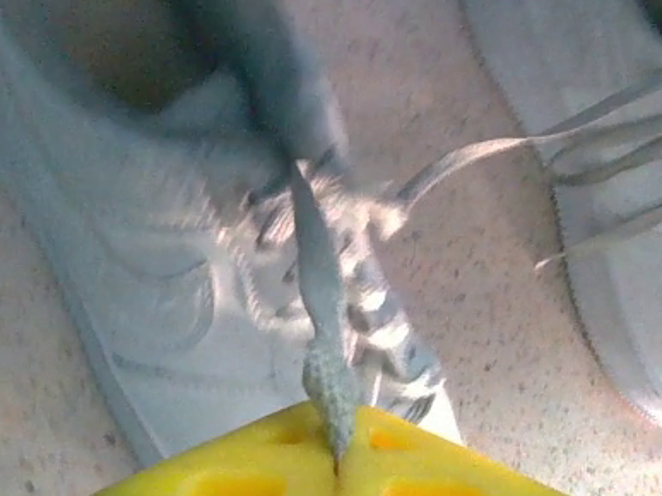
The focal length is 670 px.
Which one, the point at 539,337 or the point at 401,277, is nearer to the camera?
the point at 401,277

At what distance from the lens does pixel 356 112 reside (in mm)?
300

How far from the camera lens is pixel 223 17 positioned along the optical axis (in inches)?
7.02

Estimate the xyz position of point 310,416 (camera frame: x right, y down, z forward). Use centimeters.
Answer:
(-0.3, 2.1, 8.6)

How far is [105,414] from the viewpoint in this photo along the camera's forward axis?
232 mm

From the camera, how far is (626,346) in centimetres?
33.9

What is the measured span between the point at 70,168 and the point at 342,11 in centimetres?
18.1

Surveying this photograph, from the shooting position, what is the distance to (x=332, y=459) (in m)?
0.076

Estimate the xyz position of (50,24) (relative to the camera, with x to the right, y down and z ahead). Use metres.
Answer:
(-0.065, -0.052, 0.151)

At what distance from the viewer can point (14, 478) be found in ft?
0.707

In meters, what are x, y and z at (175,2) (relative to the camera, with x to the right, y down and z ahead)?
(-0.047, -0.075, 0.197)

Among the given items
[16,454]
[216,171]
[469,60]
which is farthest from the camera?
[469,60]

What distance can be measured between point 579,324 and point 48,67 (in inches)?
11.88

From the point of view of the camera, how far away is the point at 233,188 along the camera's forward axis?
0.508 ft

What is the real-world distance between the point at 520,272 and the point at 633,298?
54 millimetres

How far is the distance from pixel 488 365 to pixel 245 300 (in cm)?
18.4

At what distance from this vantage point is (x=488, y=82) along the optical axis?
1.137 feet

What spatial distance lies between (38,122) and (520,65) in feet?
0.811

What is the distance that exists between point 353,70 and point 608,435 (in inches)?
9.33

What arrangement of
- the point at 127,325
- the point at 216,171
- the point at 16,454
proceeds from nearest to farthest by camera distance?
1. the point at 216,171
2. the point at 127,325
3. the point at 16,454

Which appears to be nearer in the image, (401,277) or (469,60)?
(401,277)

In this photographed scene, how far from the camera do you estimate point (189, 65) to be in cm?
20.9

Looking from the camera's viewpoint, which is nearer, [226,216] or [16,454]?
[226,216]
